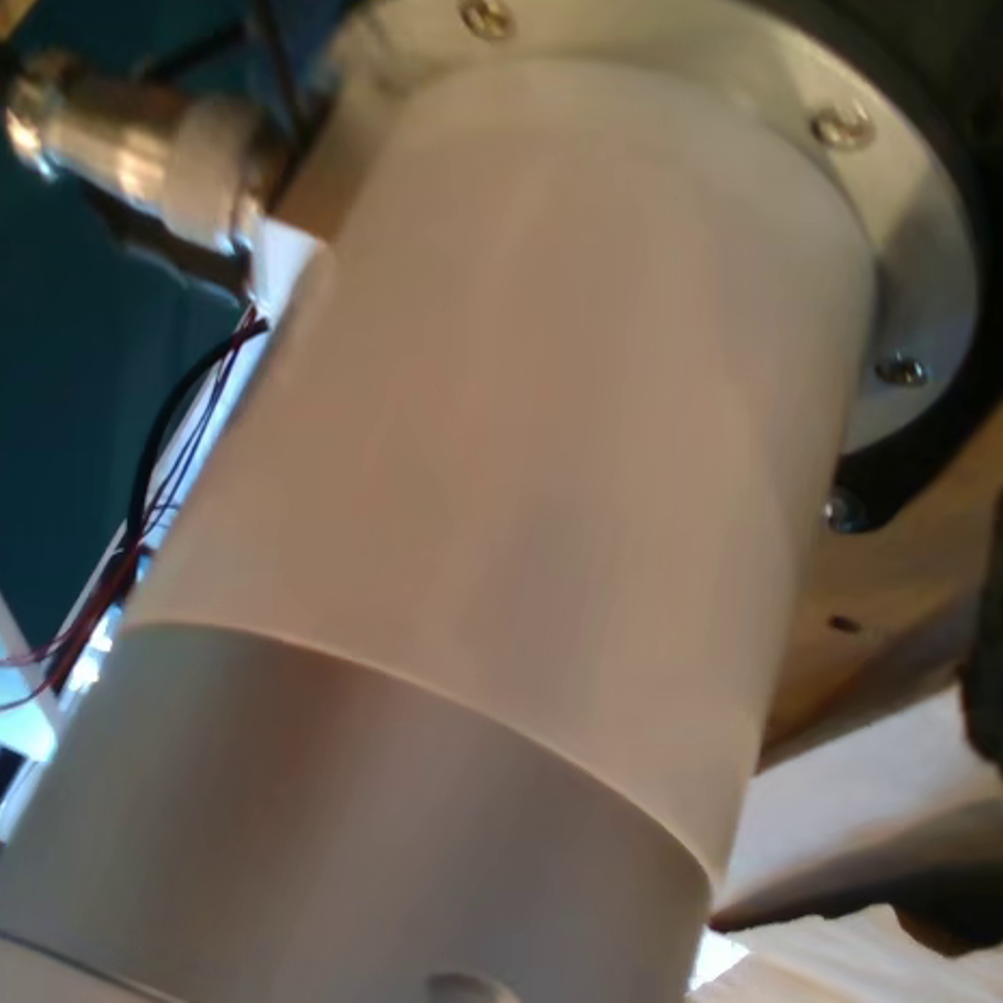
**Need depth of the metal connector from the camera. Answer in cm.**
21.6 centimeters

**Quick check: width of the metal connector in cm?**
2.0 centimeters

